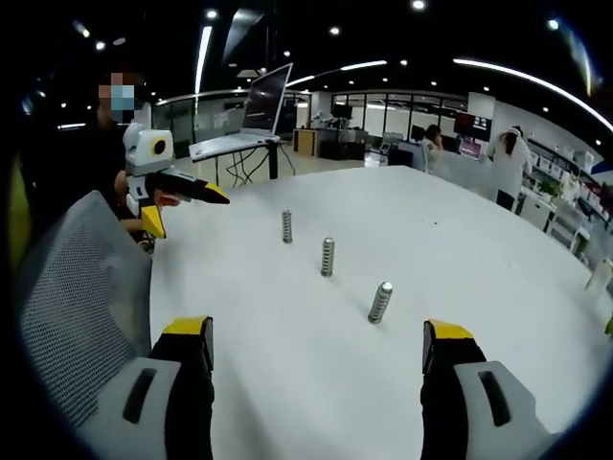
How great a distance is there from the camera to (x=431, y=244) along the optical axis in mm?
356

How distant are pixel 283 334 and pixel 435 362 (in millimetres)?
166

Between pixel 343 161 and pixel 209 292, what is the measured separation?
4.627 m

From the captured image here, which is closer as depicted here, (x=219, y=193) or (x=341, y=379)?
(x=341, y=379)

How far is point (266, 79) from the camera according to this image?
1.794ft

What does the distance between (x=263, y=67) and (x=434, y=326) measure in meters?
5.760

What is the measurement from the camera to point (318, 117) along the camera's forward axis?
186.79 inches

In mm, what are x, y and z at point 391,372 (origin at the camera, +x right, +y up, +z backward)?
(76, -135, -156)

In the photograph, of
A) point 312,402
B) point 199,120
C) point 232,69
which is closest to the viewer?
point 312,402

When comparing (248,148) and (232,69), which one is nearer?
(248,148)

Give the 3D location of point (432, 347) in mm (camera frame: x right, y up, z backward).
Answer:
(55, -53, -72)

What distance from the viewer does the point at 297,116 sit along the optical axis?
5173 millimetres

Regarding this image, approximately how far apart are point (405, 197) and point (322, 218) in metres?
0.318

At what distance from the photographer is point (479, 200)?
663 mm

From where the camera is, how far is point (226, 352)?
170mm

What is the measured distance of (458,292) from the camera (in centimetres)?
24.3

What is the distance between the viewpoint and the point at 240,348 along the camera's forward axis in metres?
0.177

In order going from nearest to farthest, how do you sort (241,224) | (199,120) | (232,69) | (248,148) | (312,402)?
(312,402), (241,224), (248,148), (232,69), (199,120)

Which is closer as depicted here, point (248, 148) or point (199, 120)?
point (248, 148)

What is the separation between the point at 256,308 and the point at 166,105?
257.84 inches

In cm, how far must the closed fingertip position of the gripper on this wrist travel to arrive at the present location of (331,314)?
10.4

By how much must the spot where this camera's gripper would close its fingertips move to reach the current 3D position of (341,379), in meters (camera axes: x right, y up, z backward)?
(0.022, -0.073, -0.029)

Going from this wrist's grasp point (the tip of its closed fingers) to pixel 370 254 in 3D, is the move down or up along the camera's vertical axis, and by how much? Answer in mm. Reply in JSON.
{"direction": "up", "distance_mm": 29}

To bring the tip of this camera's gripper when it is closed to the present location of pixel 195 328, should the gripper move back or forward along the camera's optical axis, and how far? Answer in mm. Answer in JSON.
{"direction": "back", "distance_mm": 45}

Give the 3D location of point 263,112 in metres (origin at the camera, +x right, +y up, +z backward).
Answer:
(-0.165, 0.401, -0.568)

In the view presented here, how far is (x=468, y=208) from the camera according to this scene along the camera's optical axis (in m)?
0.559

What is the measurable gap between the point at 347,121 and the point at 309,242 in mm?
5157
